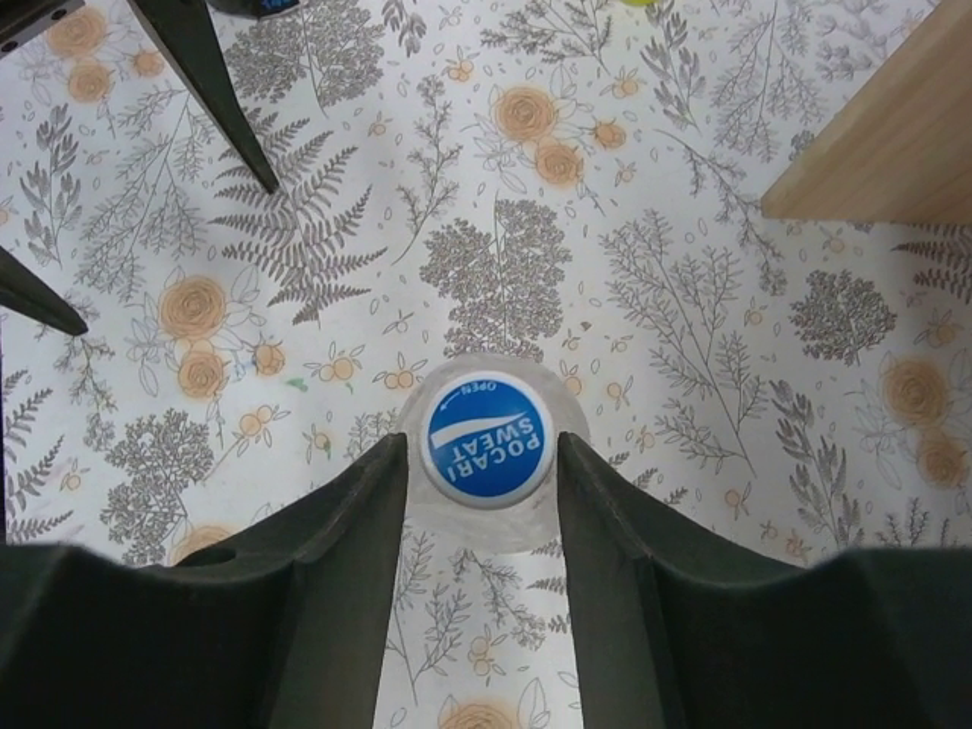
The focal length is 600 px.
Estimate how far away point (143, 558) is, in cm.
32.2
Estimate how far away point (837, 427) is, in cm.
33.9
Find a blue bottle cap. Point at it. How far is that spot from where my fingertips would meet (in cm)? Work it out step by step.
Where the fingertips would meet: pixel (481, 448), depth ≈ 14.9 cm
Blue bottle cap: pixel (488, 424), depth ≈ 12.7 cm
Ahead = object depth - fingertip depth = 12.7 - 14.9 = -2.2 cm
Right of the fingertips ≈ 0.2 cm
Down from the fingertips ≈ -0.8 cm
Distance = sqrt(ahead^2 + right^2 + down^2) = sqrt((-2.2)^2 + 0.2^2 + (-0.8)^2) = 2.3 cm
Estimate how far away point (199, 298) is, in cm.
35.3
